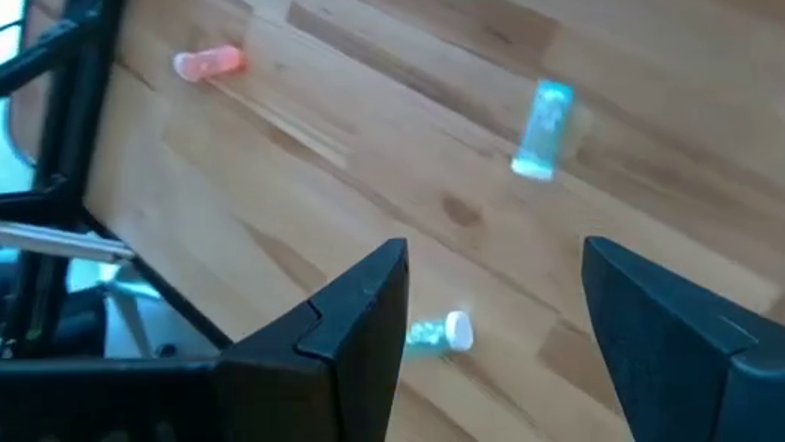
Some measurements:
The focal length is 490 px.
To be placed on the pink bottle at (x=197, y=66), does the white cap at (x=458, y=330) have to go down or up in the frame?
Up

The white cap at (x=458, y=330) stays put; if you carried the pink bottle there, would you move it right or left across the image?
Right

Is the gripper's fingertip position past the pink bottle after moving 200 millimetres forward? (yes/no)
No

